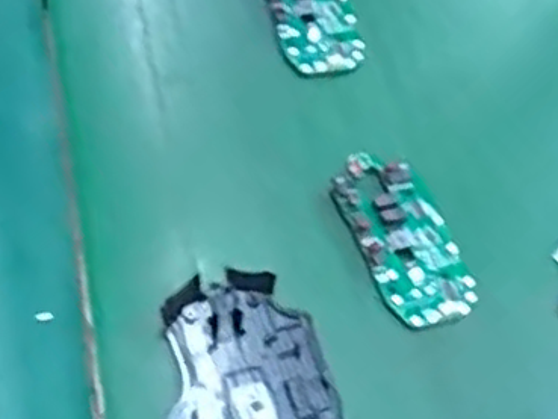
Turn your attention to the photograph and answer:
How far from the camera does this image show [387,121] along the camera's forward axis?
1.697 feet

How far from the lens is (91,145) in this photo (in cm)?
47.8

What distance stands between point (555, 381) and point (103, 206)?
0.228 meters

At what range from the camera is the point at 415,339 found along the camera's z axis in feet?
1.453

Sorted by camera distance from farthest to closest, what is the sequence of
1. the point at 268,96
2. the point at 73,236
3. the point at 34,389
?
the point at 268,96
the point at 73,236
the point at 34,389

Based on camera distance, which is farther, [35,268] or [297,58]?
[297,58]

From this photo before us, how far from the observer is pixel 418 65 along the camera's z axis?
0.547 meters

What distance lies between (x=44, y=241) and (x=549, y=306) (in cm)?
24.4

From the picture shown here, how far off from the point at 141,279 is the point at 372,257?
0.367 ft

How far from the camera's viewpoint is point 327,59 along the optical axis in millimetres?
534

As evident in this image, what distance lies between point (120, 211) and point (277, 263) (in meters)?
0.081

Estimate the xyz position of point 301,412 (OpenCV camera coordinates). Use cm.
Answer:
(1.0, 8.9, 41.5)

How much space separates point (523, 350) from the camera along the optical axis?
0.448 metres

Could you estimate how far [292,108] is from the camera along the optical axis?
1.682 ft

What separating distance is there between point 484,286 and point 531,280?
25 mm

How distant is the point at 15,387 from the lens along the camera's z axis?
1.324 ft

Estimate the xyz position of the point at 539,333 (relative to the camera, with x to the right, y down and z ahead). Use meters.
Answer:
(0.122, 0.059, 0.453)

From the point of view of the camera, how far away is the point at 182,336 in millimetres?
428

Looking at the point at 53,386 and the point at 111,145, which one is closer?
the point at 53,386

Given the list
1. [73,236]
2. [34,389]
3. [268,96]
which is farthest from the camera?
[268,96]

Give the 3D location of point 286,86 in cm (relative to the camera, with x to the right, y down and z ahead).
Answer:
(0.4, -6.6, 52.1)

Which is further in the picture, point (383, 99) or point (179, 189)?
point (383, 99)

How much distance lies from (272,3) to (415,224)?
0.165 metres
